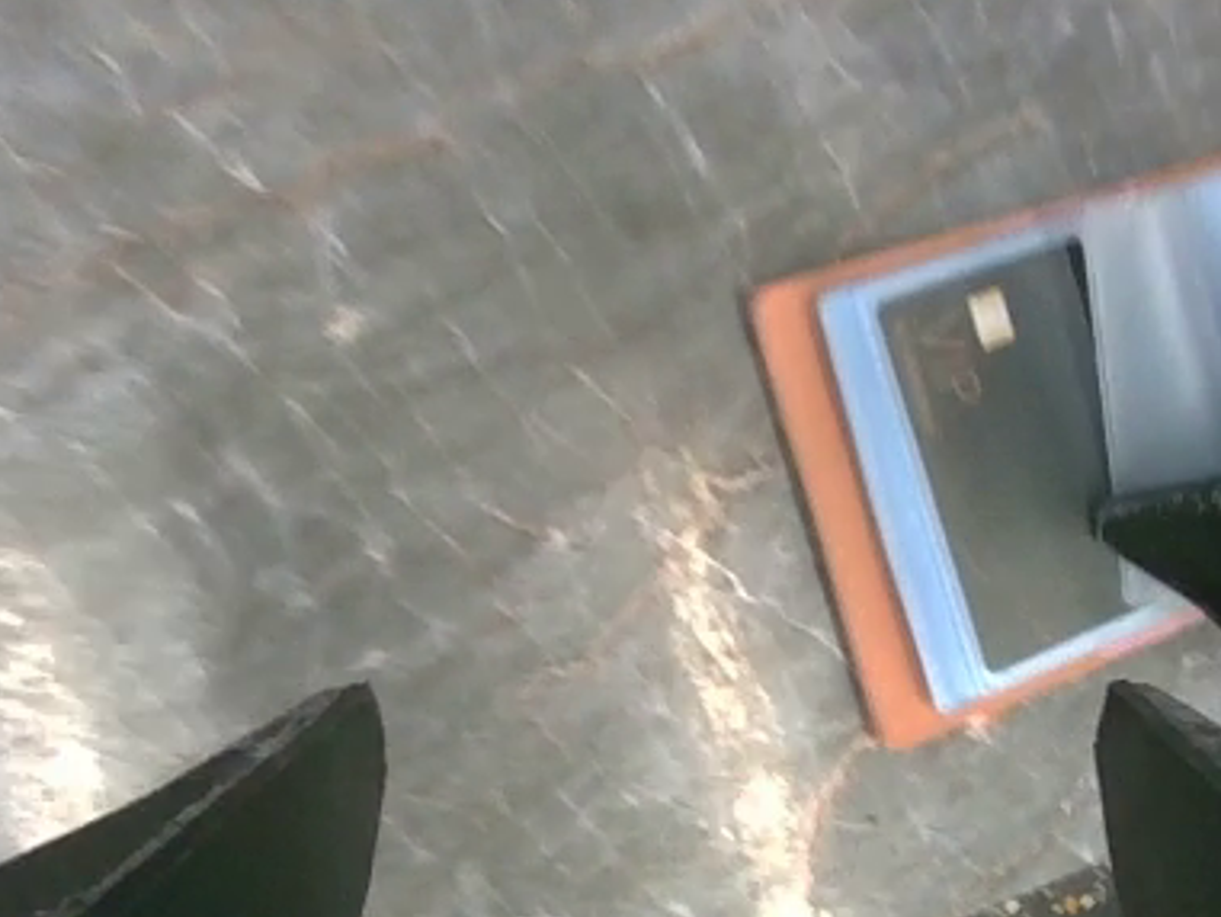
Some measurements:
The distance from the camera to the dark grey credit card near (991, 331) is 310 mm.
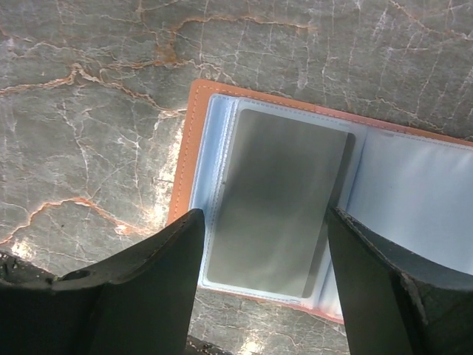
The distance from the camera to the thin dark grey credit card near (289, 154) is 149 mm.
